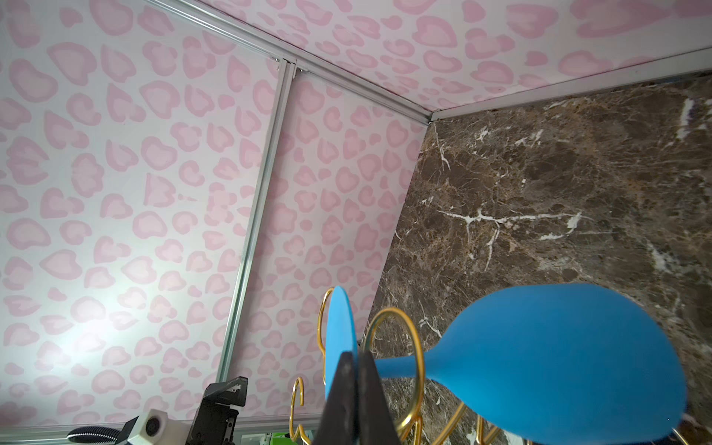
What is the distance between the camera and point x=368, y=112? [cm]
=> 69.8
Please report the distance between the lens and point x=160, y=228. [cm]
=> 63.0
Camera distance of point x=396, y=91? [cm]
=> 65.8
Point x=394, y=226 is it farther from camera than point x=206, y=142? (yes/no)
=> yes
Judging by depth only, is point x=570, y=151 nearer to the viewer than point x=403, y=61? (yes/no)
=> yes
